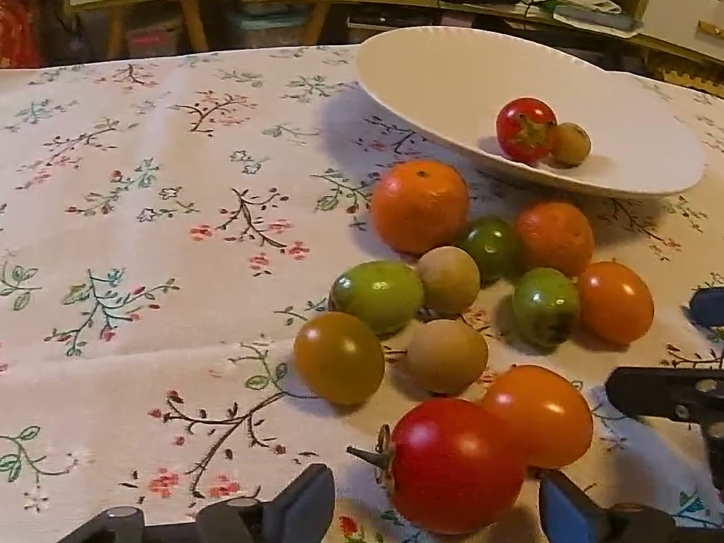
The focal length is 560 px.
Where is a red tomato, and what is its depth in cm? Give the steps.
Location: (615, 298)
Edge pixels: (611, 260), (621, 345)
Size in the image = √((621 − 611)² + (345 − 260)²) = 86 px
Actual size ≈ 3.5 cm
Depth = focal length × actual size / size in the image = 560 × 3.5 / 86 = 22.8 cm
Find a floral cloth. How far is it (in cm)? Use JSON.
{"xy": [91, 275], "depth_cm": 20.0}
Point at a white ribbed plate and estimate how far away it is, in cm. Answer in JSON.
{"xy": [446, 80], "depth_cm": 32.7}
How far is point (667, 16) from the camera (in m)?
1.110
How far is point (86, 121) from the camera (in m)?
0.273
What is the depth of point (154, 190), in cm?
23.9
